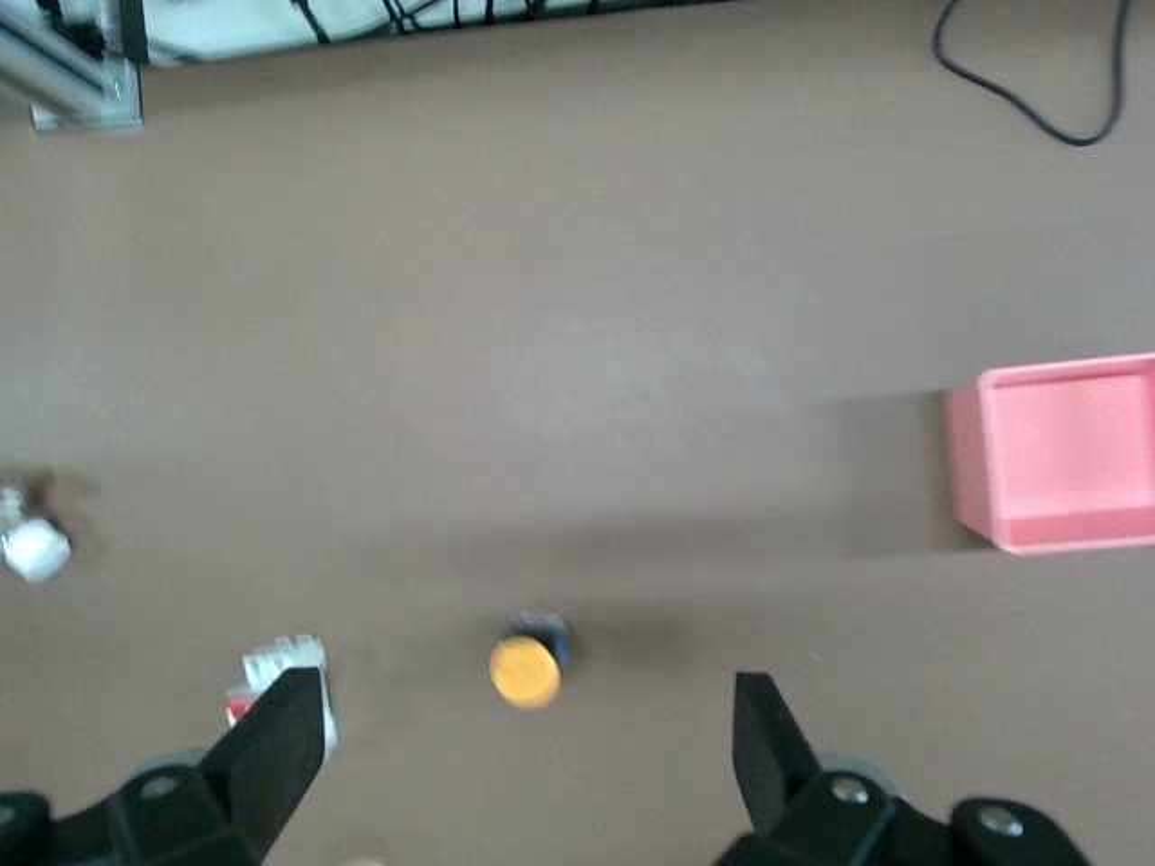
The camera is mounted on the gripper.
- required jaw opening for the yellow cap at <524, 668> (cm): 5
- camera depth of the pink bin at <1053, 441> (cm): 47
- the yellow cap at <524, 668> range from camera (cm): 43
